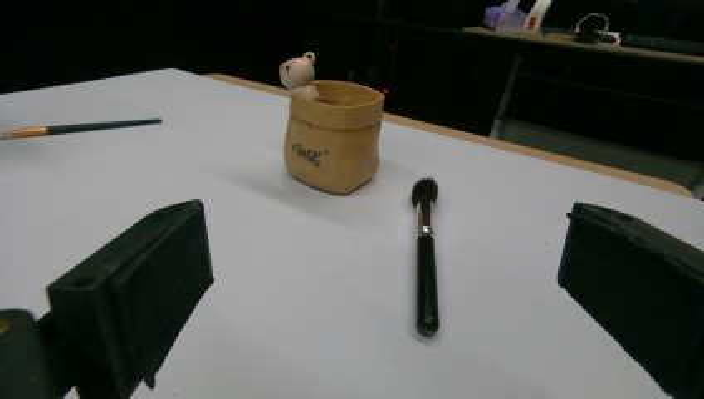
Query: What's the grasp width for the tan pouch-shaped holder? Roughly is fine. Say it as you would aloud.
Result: eight centimetres
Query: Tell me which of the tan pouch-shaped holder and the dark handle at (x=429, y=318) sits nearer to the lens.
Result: the dark handle
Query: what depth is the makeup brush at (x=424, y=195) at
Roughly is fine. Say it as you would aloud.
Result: twenty-eight centimetres
